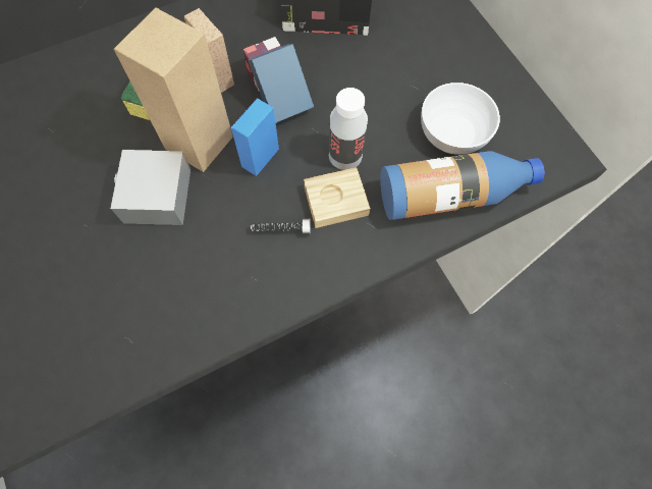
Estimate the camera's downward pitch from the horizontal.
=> 68°
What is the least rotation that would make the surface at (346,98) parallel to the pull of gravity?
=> 90°
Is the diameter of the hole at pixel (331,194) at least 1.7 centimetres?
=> yes
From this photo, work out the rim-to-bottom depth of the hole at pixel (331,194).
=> 0.6 centimetres
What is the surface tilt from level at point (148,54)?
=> 0°
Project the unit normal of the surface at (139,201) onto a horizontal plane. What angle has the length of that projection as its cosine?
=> 90°
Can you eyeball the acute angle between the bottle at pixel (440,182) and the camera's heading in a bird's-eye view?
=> 78°
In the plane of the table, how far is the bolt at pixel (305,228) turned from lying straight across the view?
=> 1°
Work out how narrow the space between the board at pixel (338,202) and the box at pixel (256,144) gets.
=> 5.7 centimetres
